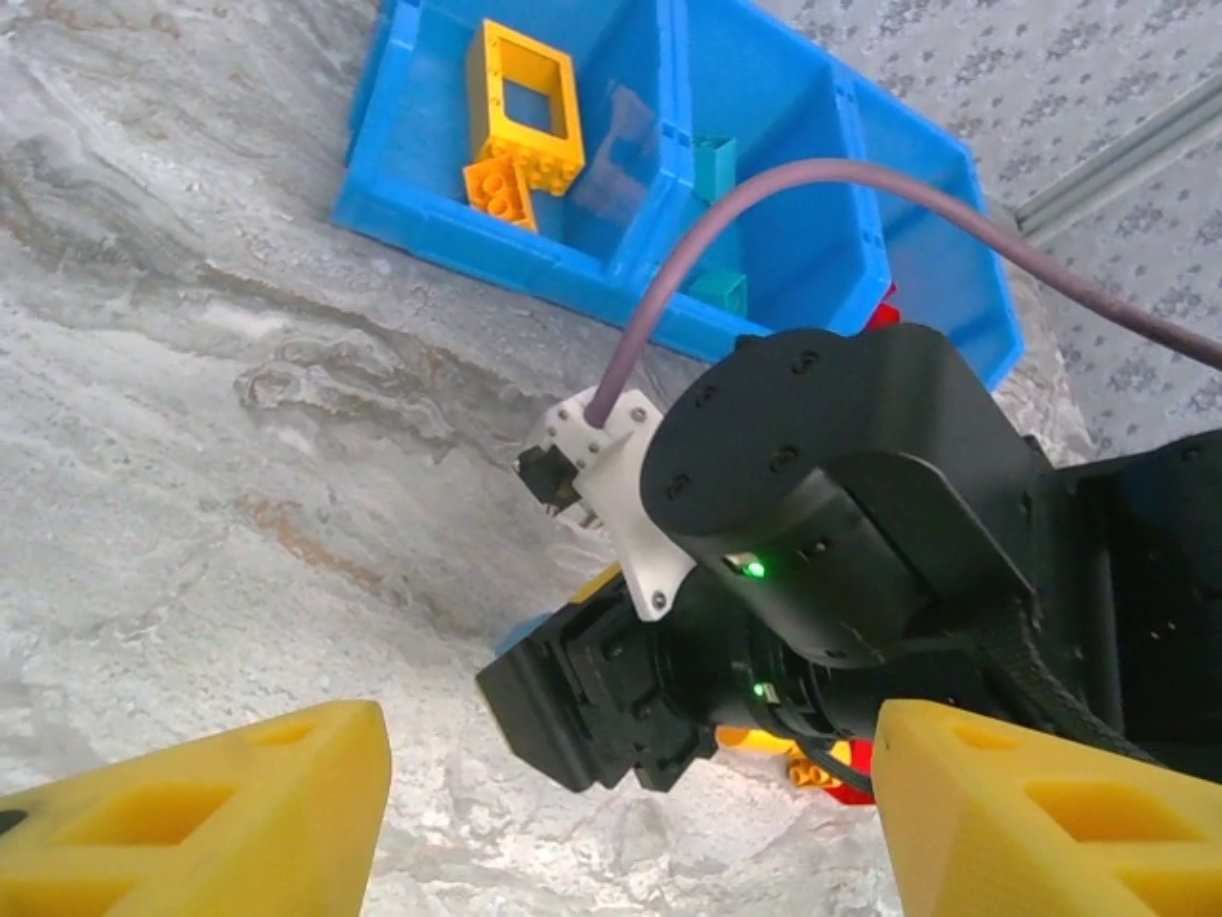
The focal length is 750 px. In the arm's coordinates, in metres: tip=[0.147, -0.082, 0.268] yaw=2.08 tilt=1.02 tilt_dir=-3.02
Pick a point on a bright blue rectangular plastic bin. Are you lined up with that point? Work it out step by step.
Bright blue rectangular plastic bin: pixel (673, 71)
Going straight down, the gripper lands at: (283, 802)
Error right in the picture ≈ 0.119 m
Error up in the picture ≈ 0.382 m
Picture right, in the arm's axes = (cos(yaw), sin(yaw)) = (cos(2.08), sin(2.08)) = (-0.487, 0.873)
Picture up, in the arm's axes = (-sin(yaw), cos(yaw)) = (-0.873, -0.487)
Move = error right · picture right + error up · picture up = 0.119 · (-0.487, 0.873) + 0.382 · (-0.873, -0.487) = (-0.391, -0.082) m
Goal = tip + move = (0.147, -0.082) + (-0.391, -0.082) = (-0.244, -0.164) m
Distance to move = √((-0.391)² + (-0.082)²) = 0.400 m
Lined up (within 0.02 m)? 0.400 ≥ 0.02, so no
